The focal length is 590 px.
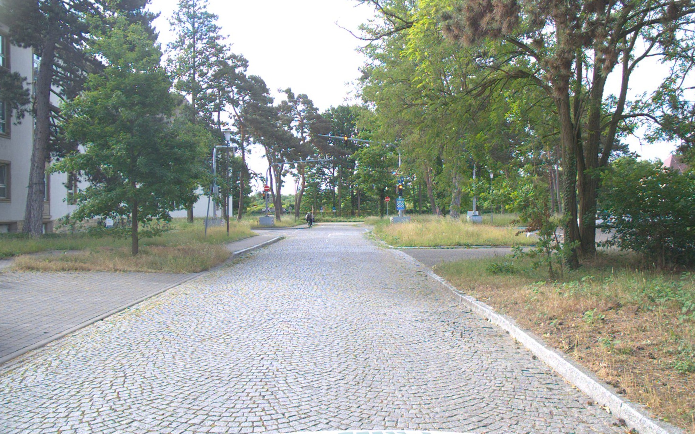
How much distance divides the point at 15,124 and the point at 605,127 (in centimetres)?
3232

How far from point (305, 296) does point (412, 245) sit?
640 inches

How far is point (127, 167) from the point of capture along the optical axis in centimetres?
1821

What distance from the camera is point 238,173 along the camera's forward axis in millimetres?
60730

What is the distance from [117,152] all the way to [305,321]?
11.7m

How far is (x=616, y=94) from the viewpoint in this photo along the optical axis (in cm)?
1506

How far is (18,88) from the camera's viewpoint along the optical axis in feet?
74.0

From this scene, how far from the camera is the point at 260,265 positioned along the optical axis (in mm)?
17479

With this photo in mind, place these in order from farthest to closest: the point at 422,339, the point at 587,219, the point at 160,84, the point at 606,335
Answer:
the point at 160,84 → the point at 587,219 → the point at 422,339 → the point at 606,335

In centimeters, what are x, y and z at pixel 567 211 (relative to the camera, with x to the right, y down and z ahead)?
(492, -11, 1311)

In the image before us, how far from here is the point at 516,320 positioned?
780 centimetres

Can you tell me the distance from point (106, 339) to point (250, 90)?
5755 centimetres

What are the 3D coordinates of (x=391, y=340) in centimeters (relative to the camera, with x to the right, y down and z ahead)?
(54, 143, 715)

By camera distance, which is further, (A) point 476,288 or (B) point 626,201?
(B) point 626,201

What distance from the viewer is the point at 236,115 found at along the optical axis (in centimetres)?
6797

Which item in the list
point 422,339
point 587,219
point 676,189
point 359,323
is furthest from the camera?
point 587,219

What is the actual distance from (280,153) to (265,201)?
219 inches

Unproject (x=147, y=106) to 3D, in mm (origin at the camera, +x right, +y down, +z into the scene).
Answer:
(-6298, -3302, 18561)

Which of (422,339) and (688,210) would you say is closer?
(422,339)

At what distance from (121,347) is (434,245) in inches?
790

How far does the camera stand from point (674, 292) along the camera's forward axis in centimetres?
771

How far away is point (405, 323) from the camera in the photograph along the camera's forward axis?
8161mm

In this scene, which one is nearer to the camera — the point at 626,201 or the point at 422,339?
the point at 422,339
